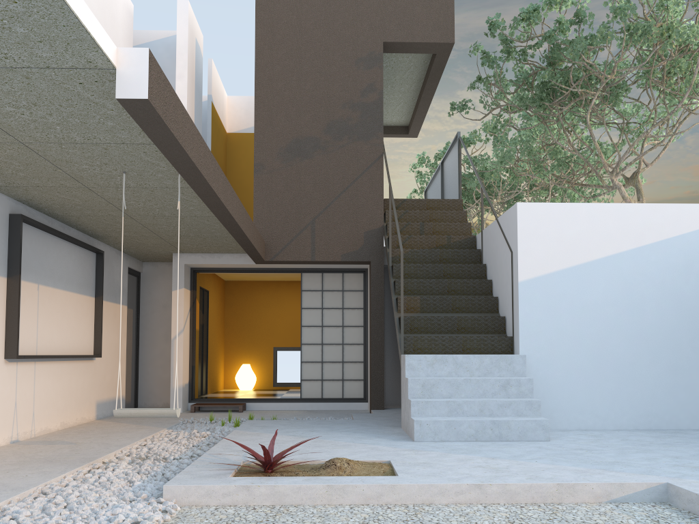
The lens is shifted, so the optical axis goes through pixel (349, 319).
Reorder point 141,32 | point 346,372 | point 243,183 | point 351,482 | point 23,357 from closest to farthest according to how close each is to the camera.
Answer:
point 351,482 < point 23,357 < point 346,372 < point 141,32 < point 243,183

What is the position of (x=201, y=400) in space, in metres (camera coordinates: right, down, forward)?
(-2.11, 1.16, 8.62)

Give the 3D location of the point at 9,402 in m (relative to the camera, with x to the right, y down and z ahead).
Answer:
(-3.01, 0.75, 5.35)

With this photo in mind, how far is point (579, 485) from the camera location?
3454 millimetres

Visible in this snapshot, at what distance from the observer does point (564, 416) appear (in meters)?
5.88

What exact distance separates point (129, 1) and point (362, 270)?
5.00 metres

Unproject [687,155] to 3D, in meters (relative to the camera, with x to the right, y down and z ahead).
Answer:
(10.07, -4.89, 17.99)

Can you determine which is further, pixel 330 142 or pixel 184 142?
pixel 330 142

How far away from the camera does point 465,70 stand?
2044cm

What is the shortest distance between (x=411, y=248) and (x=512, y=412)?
2944 mm

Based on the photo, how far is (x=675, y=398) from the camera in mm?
5929

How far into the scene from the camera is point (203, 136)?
38.2ft

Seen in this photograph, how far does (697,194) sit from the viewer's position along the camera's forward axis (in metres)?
17.8

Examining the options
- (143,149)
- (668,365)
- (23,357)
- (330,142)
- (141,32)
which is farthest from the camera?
(141,32)

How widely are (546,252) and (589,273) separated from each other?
472 millimetres

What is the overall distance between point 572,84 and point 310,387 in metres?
5.36

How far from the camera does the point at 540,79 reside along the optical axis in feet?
24.7

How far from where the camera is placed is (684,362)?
5.95 meters

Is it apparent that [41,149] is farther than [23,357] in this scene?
No

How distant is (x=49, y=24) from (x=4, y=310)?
344cm

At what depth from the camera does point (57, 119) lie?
3561mm

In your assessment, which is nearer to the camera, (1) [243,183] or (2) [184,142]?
(2) [184,142]

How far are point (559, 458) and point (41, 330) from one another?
4.86m
